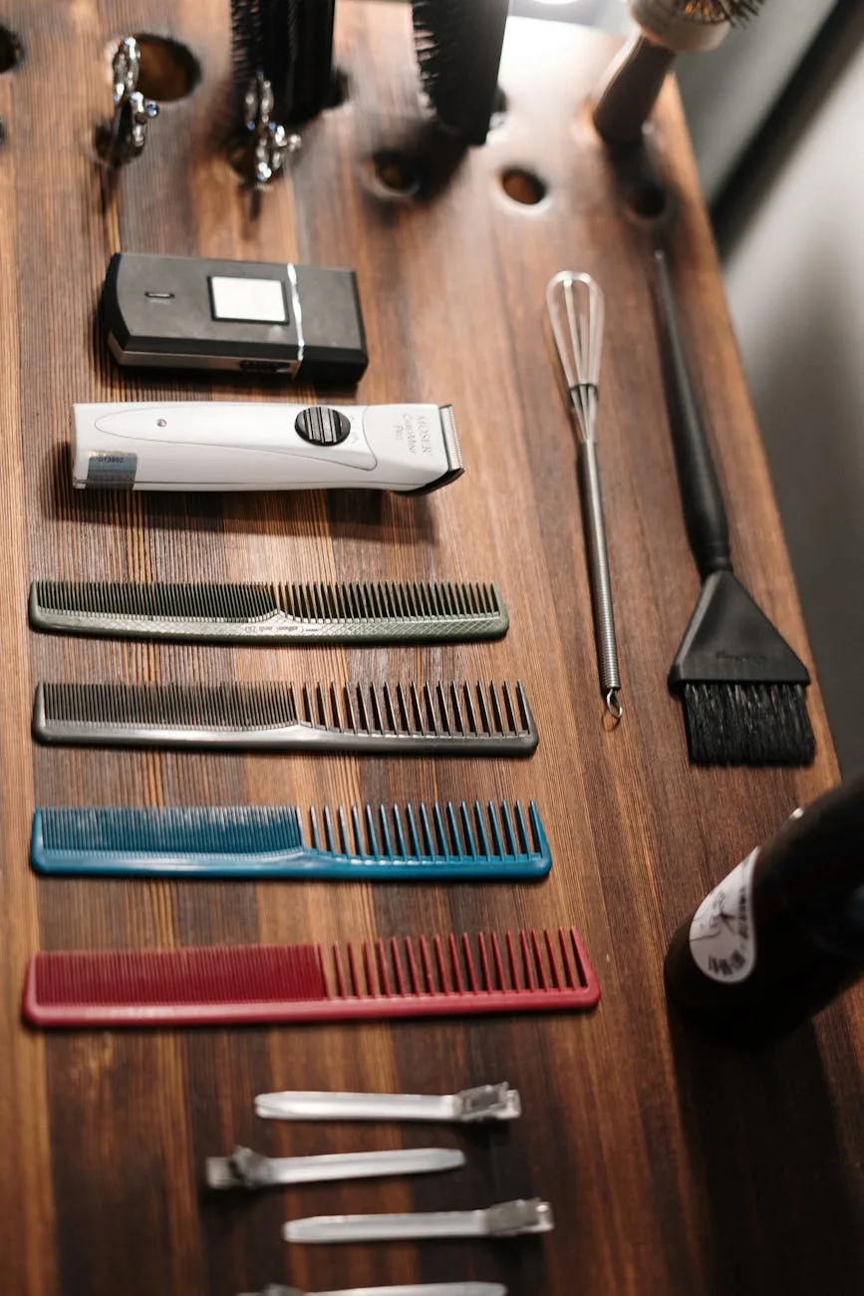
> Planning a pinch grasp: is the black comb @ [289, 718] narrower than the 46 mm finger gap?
yes
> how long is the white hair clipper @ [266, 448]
147 mm
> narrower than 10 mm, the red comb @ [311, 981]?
no
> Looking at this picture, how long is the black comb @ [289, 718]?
180 mm
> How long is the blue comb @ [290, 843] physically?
178 mm
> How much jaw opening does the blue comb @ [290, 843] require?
23 mm
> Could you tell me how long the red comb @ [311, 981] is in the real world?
191 mm
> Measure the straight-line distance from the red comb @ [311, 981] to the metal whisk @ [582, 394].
285 mm
